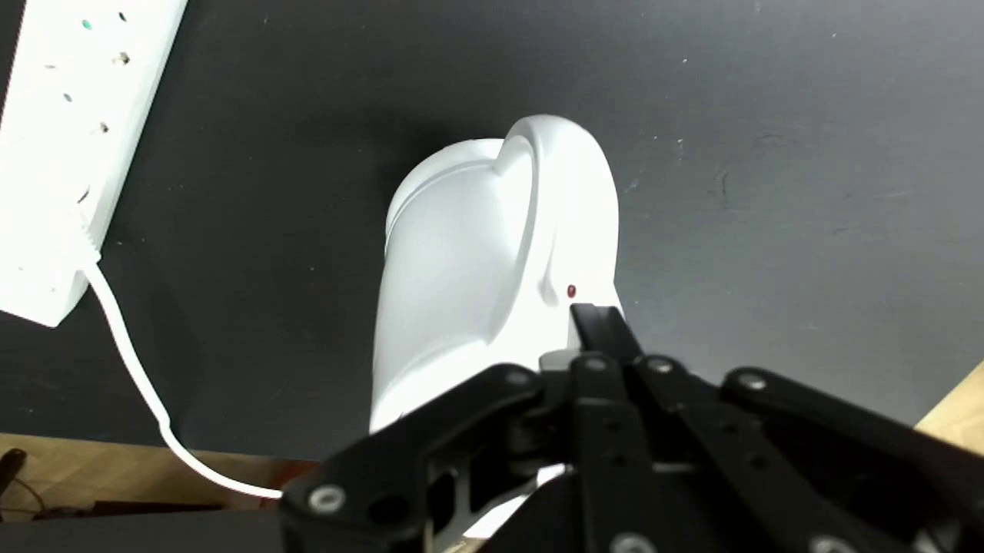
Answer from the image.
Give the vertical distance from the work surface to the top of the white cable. Its top is 0.07m up.
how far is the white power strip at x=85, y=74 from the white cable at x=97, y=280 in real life Somewhere around 0.11m.
